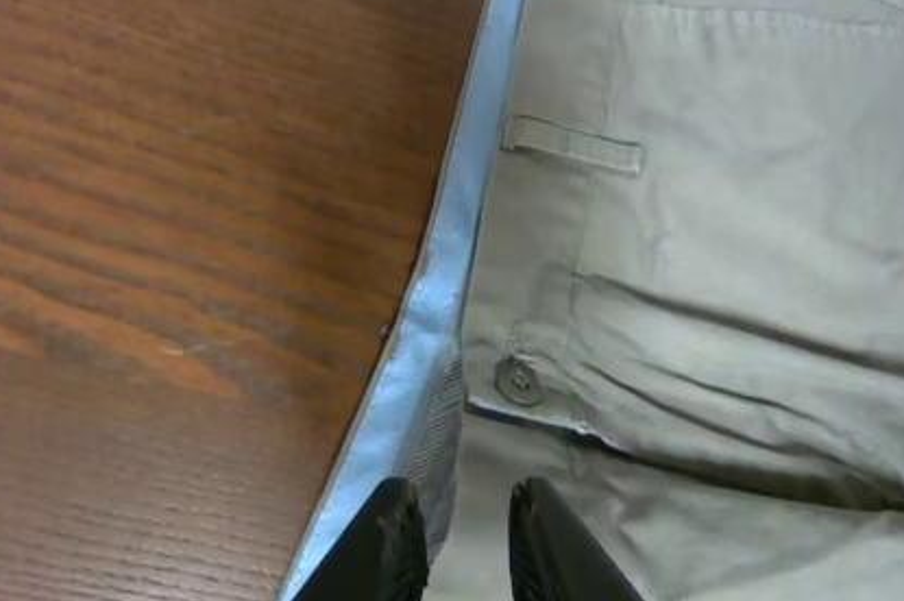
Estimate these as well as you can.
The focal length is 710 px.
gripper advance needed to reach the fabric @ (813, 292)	16.6 cm
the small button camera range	23.6 cm
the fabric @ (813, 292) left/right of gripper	Right
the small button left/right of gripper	Right
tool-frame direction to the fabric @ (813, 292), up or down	Down
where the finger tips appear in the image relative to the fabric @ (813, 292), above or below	Below
